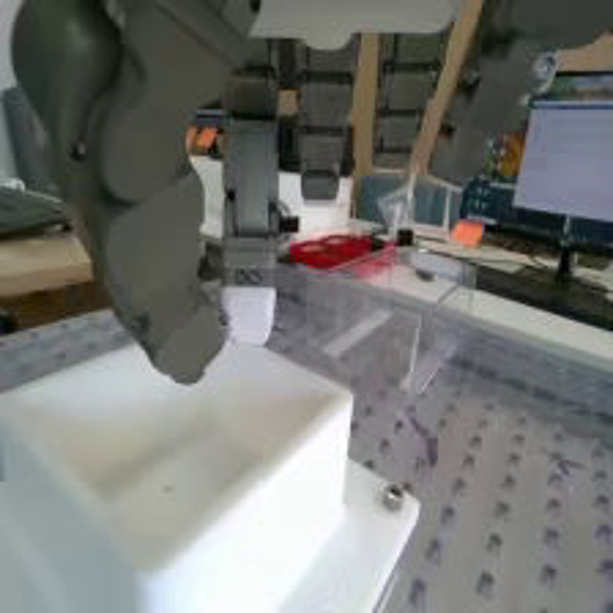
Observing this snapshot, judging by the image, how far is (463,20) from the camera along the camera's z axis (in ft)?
8.457

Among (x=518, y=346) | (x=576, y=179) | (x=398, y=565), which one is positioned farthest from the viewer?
(x=576, y=179)

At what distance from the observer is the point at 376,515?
0.640 ft

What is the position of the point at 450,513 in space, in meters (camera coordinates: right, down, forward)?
(0.079, 0.089, 0.211)

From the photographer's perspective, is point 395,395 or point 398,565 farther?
point 395,395

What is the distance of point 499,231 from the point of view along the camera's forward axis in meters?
1.033

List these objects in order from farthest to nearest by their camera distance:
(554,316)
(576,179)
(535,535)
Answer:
1. (576,179)
2. (554,316)
3. (535,535)

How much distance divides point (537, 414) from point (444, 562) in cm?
17.4

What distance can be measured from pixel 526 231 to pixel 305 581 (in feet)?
3.398

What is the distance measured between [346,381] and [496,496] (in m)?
0.131

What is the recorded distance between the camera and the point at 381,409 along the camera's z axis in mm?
290

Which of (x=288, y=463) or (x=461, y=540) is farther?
(x=461, y=540)

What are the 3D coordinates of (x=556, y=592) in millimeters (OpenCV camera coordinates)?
(118, 103, 178)

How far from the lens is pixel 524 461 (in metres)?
0.256

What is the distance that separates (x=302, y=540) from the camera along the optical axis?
161mm

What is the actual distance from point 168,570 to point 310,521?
7.5 cm

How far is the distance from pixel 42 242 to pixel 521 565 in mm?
826

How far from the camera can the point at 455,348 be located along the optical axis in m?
0.400

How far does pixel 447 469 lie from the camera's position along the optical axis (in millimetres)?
242

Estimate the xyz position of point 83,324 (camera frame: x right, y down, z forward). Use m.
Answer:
(-0.226, 0.014, 0.371)

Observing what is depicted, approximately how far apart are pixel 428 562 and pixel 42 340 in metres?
0.344

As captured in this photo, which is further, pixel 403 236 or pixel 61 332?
pixel 403 236

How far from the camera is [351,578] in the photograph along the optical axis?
0.164 m
